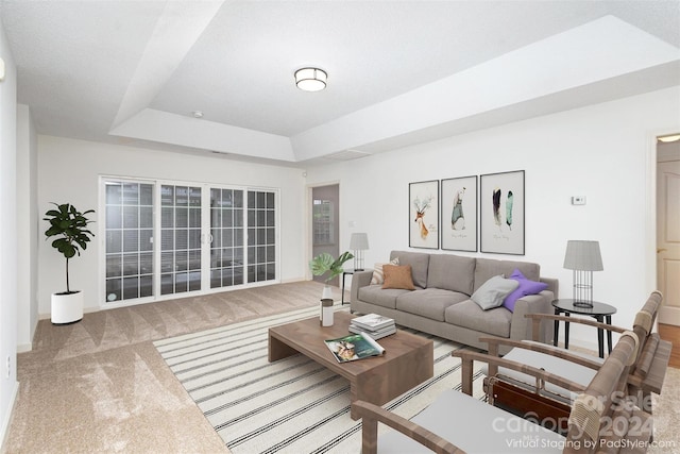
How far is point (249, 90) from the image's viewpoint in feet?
12.1

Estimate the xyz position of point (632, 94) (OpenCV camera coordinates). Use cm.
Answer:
(267, -121, 294)

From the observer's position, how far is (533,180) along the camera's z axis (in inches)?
144

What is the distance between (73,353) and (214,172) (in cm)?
348

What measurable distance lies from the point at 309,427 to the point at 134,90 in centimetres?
326

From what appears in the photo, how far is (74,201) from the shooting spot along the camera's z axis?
4.56m

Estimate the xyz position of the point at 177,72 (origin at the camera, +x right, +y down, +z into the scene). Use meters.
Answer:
(-1.63, -1.55, 3.25)

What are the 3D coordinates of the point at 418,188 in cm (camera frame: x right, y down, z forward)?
(117, -57, 482)

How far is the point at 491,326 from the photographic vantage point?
118 inches

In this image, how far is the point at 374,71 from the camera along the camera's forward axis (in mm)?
3219

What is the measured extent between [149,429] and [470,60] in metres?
3.85

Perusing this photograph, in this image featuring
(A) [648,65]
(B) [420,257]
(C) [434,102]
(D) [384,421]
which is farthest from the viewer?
(B) [420,257]

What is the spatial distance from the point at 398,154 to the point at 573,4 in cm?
296

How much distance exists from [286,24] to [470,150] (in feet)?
9.18

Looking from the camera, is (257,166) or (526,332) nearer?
(526,332)

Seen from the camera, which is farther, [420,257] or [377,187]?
[377,187]

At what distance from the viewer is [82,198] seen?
460cm

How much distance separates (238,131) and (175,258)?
239 cm

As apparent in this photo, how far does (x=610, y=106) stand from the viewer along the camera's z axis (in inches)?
122

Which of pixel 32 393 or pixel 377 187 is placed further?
pixel 377 187

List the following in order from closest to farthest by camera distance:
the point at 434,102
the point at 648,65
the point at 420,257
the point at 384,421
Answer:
the point at 384,421, the point at 648,65, the point at 434,102, the point at 420,257

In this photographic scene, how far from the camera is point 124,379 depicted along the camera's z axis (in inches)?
105

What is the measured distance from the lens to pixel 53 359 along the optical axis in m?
3.02
